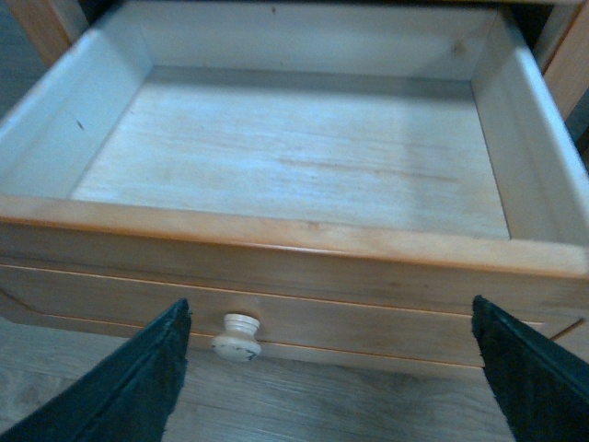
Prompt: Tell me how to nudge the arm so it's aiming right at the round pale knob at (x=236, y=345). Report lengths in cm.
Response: 3.7 centimetres to the left and 6.9 centimetres down.

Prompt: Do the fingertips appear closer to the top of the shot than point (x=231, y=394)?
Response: Yes.

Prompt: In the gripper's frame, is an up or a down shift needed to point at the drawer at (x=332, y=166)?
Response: Down.

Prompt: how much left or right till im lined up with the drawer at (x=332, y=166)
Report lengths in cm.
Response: 2.2 centimetres to the right.

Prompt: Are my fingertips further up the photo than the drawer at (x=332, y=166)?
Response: No.

